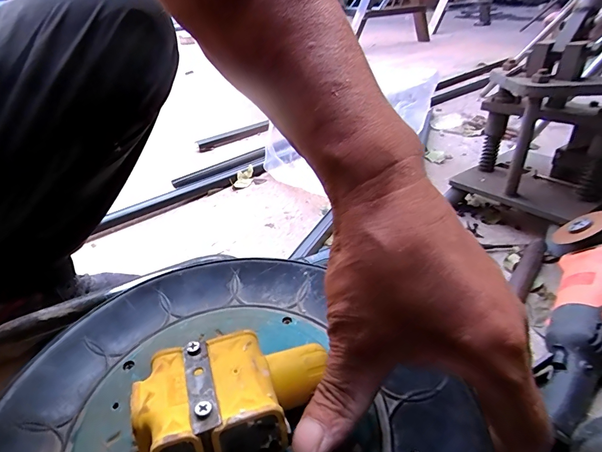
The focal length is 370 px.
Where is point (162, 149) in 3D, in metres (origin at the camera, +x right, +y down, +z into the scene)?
(-0.394, -0.217, 1.014)

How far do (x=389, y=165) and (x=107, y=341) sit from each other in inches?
8.98

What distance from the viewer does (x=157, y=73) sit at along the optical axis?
0.372m

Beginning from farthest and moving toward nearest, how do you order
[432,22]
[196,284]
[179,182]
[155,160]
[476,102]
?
[432,22] > [476,102] > [155,160] > [179,182] > [196,284]

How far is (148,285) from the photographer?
0.298 metres

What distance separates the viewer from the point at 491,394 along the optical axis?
16.4cm

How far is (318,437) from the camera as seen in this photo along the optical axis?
173 mm

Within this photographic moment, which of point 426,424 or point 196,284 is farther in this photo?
point 196,284

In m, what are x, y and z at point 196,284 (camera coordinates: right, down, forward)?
(-0.088, 0.049, 0.303)

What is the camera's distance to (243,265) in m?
0.317

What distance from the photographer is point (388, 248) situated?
0.167 metres

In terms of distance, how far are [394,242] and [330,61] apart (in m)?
0.096

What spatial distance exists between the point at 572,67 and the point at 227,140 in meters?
0.756

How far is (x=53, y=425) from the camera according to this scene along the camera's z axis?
205 mm

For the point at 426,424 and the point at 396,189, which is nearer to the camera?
the point at 396,189

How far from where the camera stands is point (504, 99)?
671 millimetres

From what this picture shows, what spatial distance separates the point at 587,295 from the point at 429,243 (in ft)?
1.324

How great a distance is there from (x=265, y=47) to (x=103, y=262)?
62.2 centimetres

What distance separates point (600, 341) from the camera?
0.409 m

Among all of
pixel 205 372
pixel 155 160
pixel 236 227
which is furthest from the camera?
pixel 155 160

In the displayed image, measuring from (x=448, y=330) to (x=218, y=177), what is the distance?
750 millimetres

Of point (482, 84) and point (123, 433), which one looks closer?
point (123, 433)

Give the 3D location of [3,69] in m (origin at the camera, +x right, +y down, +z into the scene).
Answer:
(-0.263, -0.138, 0.304)
